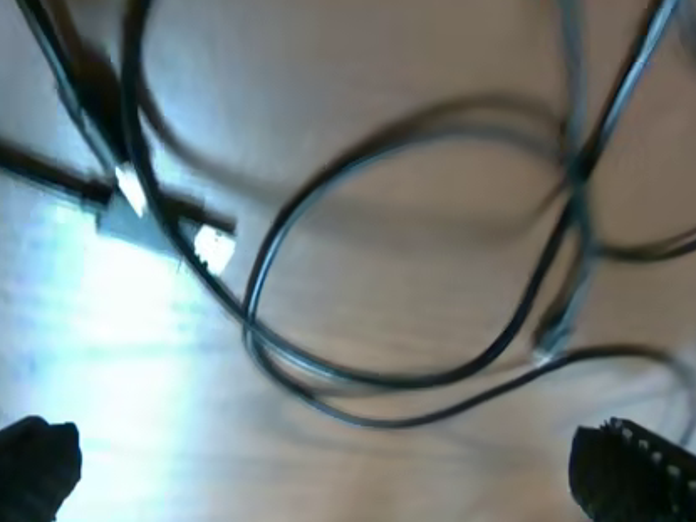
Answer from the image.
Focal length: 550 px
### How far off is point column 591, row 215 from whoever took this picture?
About 21.1 cm from the camera.

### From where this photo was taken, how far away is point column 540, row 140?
Roughly 18.0 cm.

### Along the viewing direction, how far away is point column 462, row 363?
It's roughly 25.2 cm from the lens.

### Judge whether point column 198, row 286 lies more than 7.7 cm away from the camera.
Yes

